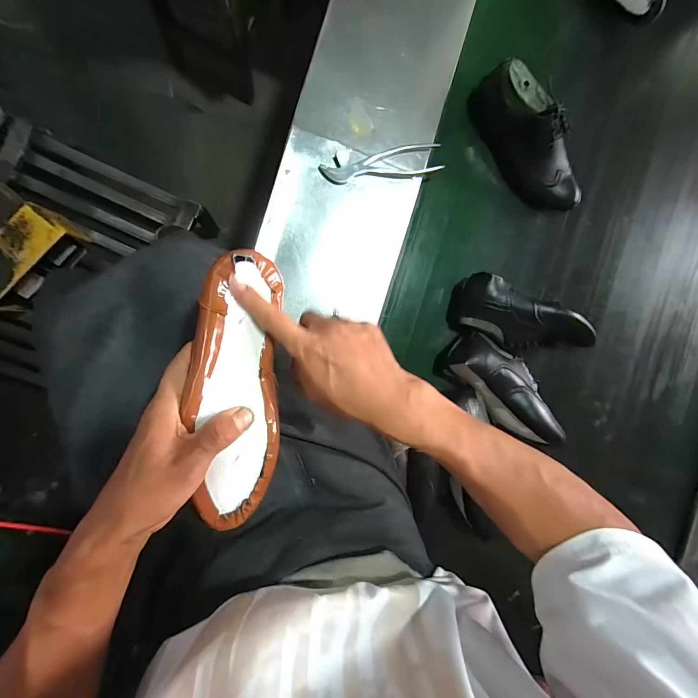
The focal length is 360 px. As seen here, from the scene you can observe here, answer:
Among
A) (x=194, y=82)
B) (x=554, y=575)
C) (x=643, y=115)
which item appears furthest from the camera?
(x=194, y=82)

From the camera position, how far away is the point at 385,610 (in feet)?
0.934

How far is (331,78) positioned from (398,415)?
56.1 cm

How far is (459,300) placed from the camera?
24.99 inches

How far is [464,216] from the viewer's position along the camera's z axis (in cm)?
66.5

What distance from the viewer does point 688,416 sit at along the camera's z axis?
0.756 meters

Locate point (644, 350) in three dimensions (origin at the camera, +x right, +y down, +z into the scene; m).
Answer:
(0.608, 0.003, 0.748)

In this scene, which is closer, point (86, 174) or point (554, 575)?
point (554, 575)

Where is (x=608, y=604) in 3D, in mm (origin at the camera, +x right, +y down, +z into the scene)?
(176, 174, 247)

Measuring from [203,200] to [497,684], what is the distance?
4.577ft

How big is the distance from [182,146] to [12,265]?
2.218ft

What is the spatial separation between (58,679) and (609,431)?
0.881m

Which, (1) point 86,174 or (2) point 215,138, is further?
(2) point 215,138

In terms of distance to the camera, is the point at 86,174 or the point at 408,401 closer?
the point at 408,401

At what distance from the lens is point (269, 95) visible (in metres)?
1.237

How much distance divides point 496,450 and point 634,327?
63.4 cm

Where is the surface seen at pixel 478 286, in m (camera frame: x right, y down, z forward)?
(0.219, -0.105, 0.611)

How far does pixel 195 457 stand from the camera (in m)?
0.282

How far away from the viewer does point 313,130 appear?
1.876ft

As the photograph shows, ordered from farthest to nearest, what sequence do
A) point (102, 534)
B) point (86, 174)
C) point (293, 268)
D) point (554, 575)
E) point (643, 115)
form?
point (86, 174)
point (643, 115)
point (293, 268)
point (554, 575)
point (102, 534)

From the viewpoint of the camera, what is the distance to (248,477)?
0.335 meters

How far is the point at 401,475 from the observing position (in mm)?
584

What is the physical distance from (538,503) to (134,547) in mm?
326
